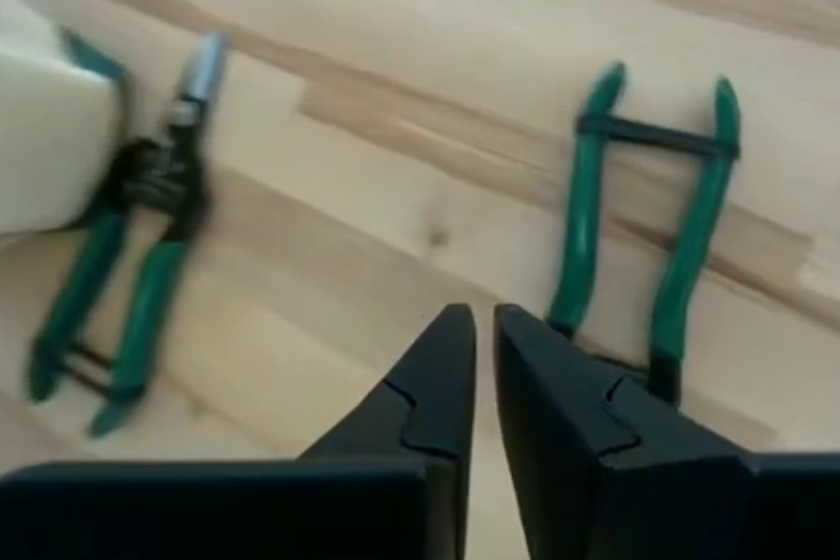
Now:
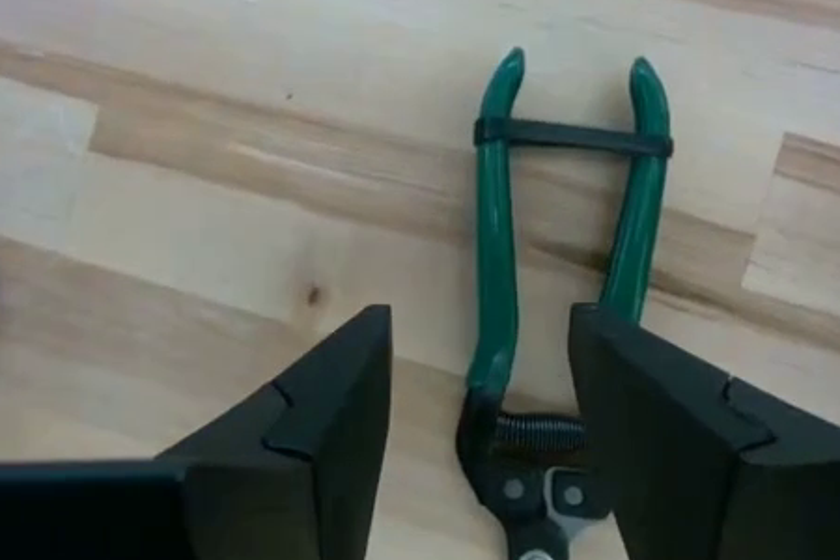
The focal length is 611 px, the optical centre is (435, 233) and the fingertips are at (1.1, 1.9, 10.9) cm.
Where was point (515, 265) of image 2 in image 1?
[597, 237]
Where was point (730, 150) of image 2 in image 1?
[802, 163]
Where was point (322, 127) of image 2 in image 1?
[466, 112]
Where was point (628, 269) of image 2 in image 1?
[686, 253]
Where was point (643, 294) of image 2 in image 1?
[696, 277]
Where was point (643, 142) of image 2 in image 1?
[713, 146]
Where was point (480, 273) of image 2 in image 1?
[567, 236]
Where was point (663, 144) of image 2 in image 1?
[730, 149]
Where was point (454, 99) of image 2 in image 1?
[569, 99]
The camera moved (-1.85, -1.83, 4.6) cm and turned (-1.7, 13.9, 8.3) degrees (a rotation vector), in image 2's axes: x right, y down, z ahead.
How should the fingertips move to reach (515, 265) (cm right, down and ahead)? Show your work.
Same point in image 1: (597, 237)
Lens distortion: small
With the camera's turn undone = (597, 237) rotated by (1.7, -13.9, -8.3) degrees = (443, 207)
Disparity in x = 443 - 515 = -72 px
Pixels from centre = 443 - 435 = 8 px
Depth = (focal length · move right - pixels from centre · move ahead) / disparity = (611 · (-1.85) - 8 · 4.6) / (-72) = (-1130.35 - 36.8) / (-72) = -1167.15 / (-72) = 16.2 cm
Right of the camera = (x - centre x) · depth / focal length = (515 - 435) · 16.2 / 611 = 2.1 cm
Down from the camera = (y - centre y) · depth / focal length = (265 - 233) · 16.2 / 611 = 0.8 cm
From the fingertips = (right, down, depth) - fingertips = (2.1, 0.8, 16.2) - (1.1, 1.9, 10.9) = (1.0, -1.1, 5.3) cm
Would the fingertips close on that exact spot? no
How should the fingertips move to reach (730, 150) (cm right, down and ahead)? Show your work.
Same point in image 1: (802, 163)
Lens distortion: small
With the camera's turn undone = (802, 163) rotated by (1.7, -13.9, -8.3) degrees = (611, 115)
Disparity in x = 611 - 730 = -119 px
Pixels from centre = 611 - 435 = 176 px
Depth = (focal length · move right - pixels from centre · move ahead) / disparity = (611 · (-1.85) - 176 · 4.6) / (-119) = (-1130.35 - 809.6) / (-119) = -1939.95 / (-119) = 16.3 cm
Right of the camera = (x - centre x) · depth / focal length = (730 - 435) · 16.3 / 611 = 7.9 cm
Down from the camera = (y - centre y) · depth / focal length = (150 - 233) · 16.3 / 611 = -2.2 cm
From the fingertips = (right, down, depth) - fingertips = (7.9, -2.2, 16.3) - (1.1, 1.9, 10.9) = (6.8, -4.1, 5.4) cm
Would the fingertips close on that exact spot? no
